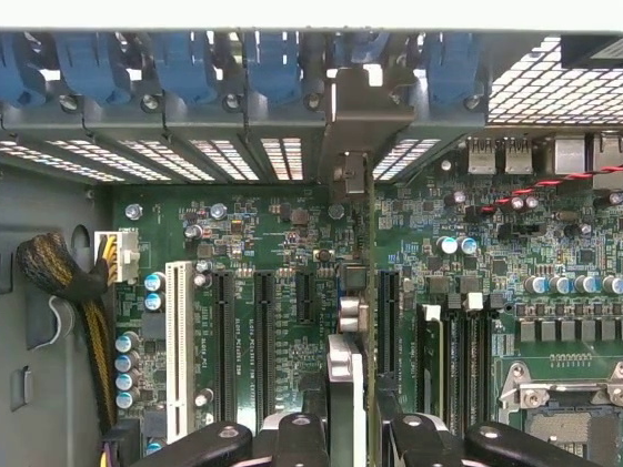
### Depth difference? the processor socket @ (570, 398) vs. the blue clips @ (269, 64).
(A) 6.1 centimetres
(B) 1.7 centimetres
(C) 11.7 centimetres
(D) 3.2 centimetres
(C) 11.7 centimetres

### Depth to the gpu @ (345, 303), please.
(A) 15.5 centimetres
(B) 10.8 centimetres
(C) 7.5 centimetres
(A) 15.5 centimetres

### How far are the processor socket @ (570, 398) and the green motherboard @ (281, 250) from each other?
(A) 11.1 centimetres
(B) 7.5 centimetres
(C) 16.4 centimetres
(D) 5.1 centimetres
(C) 16.4 centimetres

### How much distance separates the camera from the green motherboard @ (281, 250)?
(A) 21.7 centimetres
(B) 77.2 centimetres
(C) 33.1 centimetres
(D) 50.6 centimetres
(A) 21.7 centimetres

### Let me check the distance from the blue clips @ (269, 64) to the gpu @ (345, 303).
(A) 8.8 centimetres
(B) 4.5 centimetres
(A) 8.8 centimetres

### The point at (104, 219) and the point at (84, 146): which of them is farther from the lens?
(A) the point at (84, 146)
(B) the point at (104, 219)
(B) the point at (104, 219)

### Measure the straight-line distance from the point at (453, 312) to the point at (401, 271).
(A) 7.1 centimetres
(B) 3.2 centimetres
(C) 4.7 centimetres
(B) 3.2 centimetres

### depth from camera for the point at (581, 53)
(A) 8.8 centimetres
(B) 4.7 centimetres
(A) 8.8 centimetres

